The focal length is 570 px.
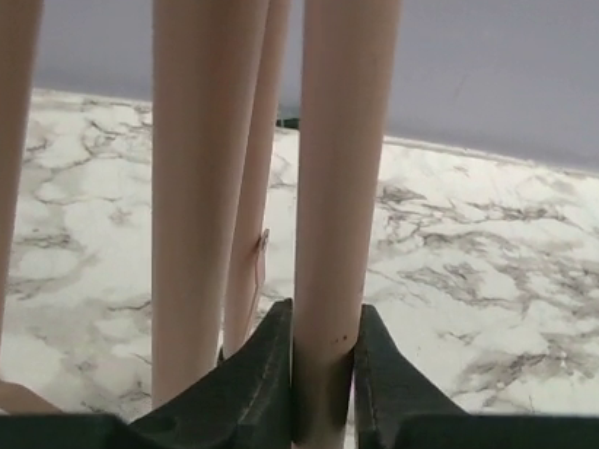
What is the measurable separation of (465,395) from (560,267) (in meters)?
0.173

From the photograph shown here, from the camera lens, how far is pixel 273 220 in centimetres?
44.7

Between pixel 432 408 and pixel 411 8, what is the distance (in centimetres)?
46.2

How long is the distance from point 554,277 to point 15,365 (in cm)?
39.5

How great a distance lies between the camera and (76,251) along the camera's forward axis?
0.393 meters

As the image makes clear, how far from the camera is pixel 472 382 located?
371 mm

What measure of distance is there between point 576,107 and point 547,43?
8.4 cm

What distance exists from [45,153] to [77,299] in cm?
14.3

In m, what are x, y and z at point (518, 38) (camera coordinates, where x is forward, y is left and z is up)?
(0.503, -0.197, 0.168)

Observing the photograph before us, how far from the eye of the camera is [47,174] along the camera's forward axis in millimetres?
438

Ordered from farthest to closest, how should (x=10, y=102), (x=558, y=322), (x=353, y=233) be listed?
(x=558, y=322)
(x=10, y=102)
(x=353, y=233)

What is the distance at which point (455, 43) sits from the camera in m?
0.506

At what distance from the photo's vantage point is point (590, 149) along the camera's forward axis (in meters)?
0.585

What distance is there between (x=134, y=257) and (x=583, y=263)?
0.370 metres

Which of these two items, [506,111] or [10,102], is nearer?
[10,102]

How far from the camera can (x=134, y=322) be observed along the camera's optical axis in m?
0.362

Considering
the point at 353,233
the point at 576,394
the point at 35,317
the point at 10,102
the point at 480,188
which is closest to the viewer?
the point at 353,233

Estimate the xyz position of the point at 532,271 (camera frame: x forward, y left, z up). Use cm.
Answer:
(46.0, -19.5, -3.9)

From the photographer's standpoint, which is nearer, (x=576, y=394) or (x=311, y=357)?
(x=311, y=357)

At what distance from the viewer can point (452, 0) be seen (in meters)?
0.479

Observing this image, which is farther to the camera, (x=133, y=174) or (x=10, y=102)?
(x=133, y=174)

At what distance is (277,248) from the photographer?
16.78 inches

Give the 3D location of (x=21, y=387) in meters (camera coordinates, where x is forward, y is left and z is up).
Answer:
(0.308, 0.145, -0.085)
